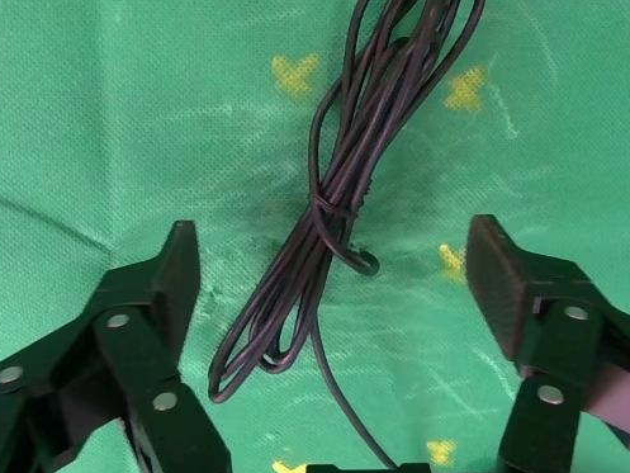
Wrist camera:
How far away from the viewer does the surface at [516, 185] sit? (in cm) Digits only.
18.9
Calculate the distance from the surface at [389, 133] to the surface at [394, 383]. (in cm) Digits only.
9.4
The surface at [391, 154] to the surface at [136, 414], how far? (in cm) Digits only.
11.9
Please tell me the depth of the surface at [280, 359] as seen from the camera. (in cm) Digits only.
18.6
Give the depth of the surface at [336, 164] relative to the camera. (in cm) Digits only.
16.5
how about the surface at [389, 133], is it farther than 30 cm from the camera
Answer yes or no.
no
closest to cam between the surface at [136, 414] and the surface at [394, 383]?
surface at [136, 414]
